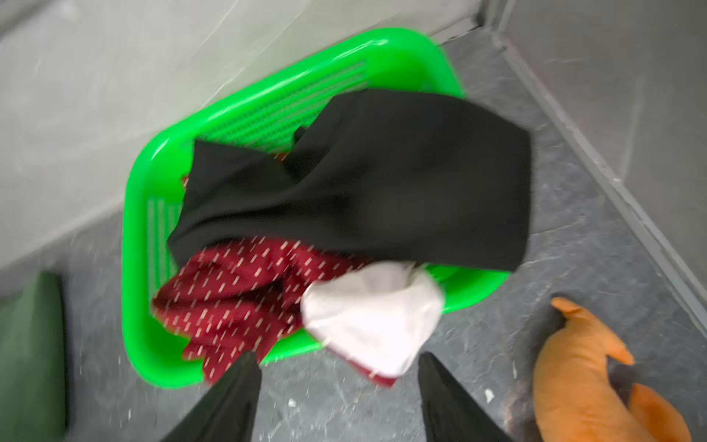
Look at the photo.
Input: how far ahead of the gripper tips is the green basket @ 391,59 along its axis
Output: 246mm
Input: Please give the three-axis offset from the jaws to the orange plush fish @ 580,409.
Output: right: 182mm, down: 116mm, forward: 48mm
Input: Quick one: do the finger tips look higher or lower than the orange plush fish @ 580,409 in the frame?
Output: higher
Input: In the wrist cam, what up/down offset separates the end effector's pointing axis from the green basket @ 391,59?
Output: up: 114mm
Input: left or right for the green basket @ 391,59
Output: right
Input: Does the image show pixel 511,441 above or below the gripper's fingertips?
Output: below
